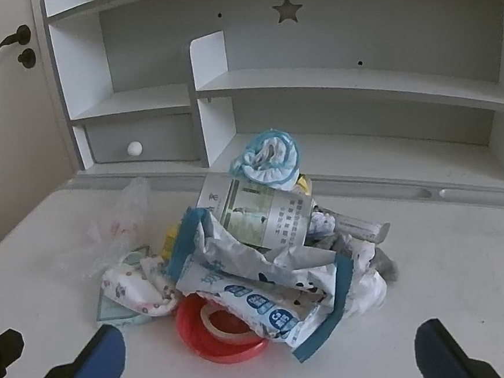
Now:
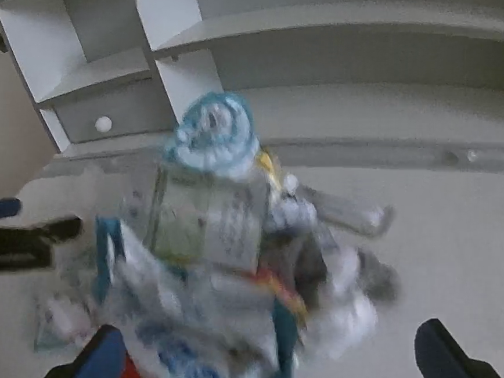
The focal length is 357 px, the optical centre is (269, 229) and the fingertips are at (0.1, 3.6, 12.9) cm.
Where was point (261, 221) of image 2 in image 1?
[307, 221]
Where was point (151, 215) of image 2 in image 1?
[224, 213]
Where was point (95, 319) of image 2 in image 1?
[166, 292]
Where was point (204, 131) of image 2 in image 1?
[264, 157]
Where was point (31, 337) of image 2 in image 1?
[92, 312]
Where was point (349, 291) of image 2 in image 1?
[369, 268]
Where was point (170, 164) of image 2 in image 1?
[239, 178]
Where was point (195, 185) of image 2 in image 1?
[260, 193]
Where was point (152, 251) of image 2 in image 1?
[232, 235]
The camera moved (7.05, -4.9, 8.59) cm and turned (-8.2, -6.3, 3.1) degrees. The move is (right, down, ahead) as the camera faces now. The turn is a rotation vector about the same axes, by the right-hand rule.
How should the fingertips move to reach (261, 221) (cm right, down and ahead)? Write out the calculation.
In image 1: (307, 221)
Lens distortion: small
Corrected for the turn = (307, 221) rotated by (8.2, 6.3, -3.1) degrees = (346, 166)
Parallax in x = 346 - 261 = 85 px
Pixels from centre = 346 - 269 = 77 px
Depth = (focal length * move right - pixels from centre * move ahead) / parallax = (357 * 7.05 - 77 * 8.59) / 85 = (2516.85 - 661.43) / 85 = 1855.42 / 85 = 21.8 cm
Right of the camera = (x - centre x) * depth / focal length = (261 - 269) * 21.8 / 357 = -0.5 cm
Down from the camera = (y - centre y) * depth / focal length = (221 - 229) * 21.8 / 357 = -0.5 cm
Offset = (right, down, depth) - fingertips = (-0.5, -0.5, 21.8) - (0.1, 3.6, 12.9) = (-0.6, -4.1, 8.9) cm
Would the fingertips close on that exact spot? no
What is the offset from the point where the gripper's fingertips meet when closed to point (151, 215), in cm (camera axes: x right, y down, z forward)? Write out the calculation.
In image 1: (224, 213)
Lens distortion: small
Corrected for the turn = (224, 213) rotated by (8.2, 6.3, -3.1) degrees = (261, 163)
Parallax in x = 261 - 151 = 110 px
Pixels from centre = 261 - 269 = -8 px
Depth = (focal length * move right - pixels from centre * move ahead) / parallax = (357 * 7.05 - (-8) * 8.59) / 110 = (2516.85 - (-68.72)) / 110 = 2585.57 / 110 = 23.5 cm
Right of the camera: about -8.1 cm
Down from the camera: about -1.0 cm
Offset = (right, down, depth) - fingertips = (-8.1, -1.0, 23.5) - (0.1, 3.6, 12.9) = (-8.2, -4.6, 10.6) cm
Would the fingertips close on that exact spot? no
